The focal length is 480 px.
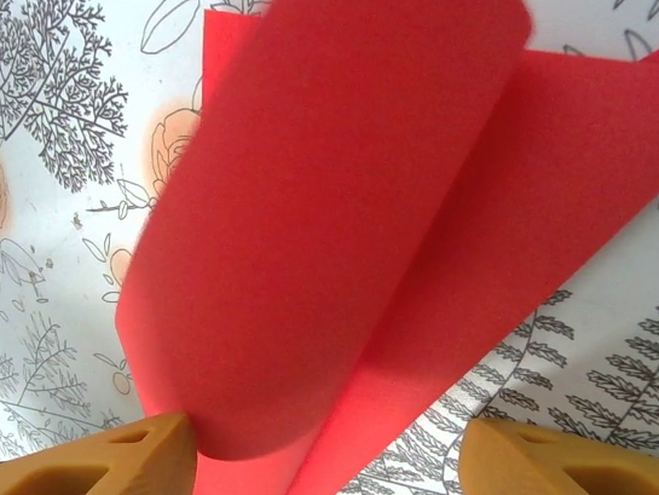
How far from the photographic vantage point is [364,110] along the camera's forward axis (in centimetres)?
6.4

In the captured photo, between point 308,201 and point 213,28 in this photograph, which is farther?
point 213,28

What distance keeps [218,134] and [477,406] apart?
66mm

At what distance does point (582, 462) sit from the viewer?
70mm

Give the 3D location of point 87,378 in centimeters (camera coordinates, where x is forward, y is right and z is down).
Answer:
(16.2, -8.3, 4.5)

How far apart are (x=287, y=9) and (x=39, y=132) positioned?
0.106 metres

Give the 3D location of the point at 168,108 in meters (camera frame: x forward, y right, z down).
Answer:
(0.108, -0.036, -0.031)

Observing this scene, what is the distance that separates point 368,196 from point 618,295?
1.58 inches

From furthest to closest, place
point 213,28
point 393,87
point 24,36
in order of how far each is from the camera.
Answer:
point 24,36 > point 213,28 > point 393,87

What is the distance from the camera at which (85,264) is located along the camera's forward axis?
0.143 metres

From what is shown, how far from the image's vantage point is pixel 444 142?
2.55 inches

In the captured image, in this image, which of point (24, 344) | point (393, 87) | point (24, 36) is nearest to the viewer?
point (393, 87)

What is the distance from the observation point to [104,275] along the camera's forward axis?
0.139 m

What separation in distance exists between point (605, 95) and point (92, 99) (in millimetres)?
114

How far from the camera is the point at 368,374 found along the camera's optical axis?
9.0 centimetres

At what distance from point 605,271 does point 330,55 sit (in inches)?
1.98

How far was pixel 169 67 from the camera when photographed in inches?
4.10

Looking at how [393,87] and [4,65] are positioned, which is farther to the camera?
[4,65]

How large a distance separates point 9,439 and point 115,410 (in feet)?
0.340

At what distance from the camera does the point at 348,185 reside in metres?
0.068

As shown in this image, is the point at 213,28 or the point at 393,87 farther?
the point at 213,28

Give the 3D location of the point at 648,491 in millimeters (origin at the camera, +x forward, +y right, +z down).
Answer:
(65, 45, 34)

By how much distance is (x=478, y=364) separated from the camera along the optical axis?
0.278 feet
